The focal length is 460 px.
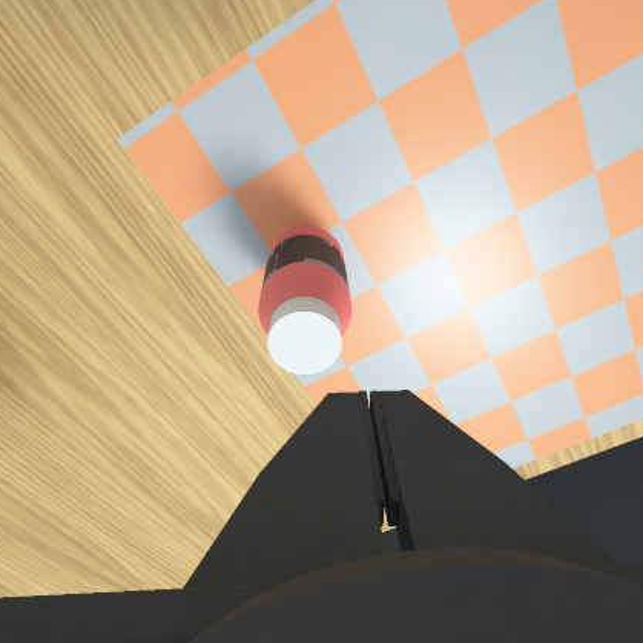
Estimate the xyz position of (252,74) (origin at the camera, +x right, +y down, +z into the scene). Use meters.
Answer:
(-0.031, -0.112, 0.217)

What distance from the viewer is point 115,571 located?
0.398m

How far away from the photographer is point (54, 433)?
1.046ft

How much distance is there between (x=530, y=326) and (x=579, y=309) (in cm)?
3.0

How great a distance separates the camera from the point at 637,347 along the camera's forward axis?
0.293 m

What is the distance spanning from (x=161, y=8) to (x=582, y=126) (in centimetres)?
20.1

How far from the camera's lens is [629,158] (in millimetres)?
237

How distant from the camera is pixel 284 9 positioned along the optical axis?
0.206 meters

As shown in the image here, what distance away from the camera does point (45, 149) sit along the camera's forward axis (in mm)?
231

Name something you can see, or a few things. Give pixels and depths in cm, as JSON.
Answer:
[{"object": "bottle", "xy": [304, 300], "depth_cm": 18.6}]

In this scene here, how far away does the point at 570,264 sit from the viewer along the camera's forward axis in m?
0.264

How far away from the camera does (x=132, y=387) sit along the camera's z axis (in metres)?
0.301

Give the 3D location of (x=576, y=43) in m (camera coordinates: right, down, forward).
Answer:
(0.115, -0.125, 0.213)

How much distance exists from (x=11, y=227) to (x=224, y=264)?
11.1 cm

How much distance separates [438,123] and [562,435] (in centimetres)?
24.0
